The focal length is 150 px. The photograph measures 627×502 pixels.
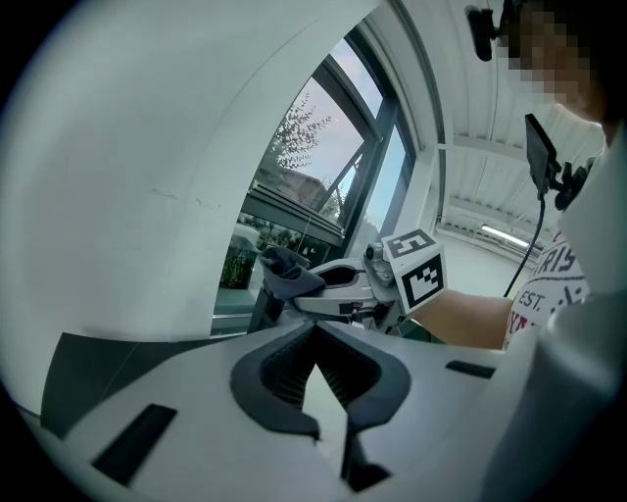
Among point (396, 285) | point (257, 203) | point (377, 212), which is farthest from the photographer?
point (377, 212)

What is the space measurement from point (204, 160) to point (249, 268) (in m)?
0.702

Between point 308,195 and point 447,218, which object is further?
point 447,218

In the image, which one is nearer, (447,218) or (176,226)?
(176,226)

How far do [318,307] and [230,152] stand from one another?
281 millimetres

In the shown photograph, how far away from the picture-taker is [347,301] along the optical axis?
0.167m

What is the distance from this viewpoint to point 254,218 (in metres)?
0.650

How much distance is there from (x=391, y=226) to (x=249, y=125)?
1788 millimetres

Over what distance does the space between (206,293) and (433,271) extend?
370mm

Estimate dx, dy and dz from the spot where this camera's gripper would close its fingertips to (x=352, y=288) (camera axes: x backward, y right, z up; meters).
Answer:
(-0.070, 0.041, 0.004)

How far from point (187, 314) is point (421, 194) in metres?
2.069

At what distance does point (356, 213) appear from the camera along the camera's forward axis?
98.0cm

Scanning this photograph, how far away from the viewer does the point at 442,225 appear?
3.393m

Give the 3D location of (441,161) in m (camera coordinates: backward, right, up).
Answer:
(-1.619, 1.924, 1.328)

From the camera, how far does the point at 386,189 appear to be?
1393 mm

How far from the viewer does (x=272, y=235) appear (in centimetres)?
77.0

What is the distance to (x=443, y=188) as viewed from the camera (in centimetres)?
215.9

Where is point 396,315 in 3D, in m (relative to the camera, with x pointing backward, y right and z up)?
(-0.158, 0.100, -0.080)

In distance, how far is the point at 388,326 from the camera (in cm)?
16.9

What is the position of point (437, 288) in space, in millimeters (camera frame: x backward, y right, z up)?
(-142, 146, -47)

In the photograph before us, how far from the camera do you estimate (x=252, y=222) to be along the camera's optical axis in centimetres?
65.7

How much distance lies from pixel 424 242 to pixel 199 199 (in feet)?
1.073

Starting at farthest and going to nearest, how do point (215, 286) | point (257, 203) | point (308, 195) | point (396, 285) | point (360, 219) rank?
point (360, 219) → point (308, 195) → point (257, 203) → point (215, 286) → point (396, 285)

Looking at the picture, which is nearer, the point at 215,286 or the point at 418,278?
the point at 418,278

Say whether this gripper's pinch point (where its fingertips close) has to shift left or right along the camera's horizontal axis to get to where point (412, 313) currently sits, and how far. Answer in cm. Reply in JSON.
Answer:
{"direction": "right", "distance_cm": 11.8}

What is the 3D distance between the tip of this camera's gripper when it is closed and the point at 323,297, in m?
0.065

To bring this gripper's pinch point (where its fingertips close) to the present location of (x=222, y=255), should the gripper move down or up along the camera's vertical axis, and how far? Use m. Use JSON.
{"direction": "up", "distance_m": 0.042}
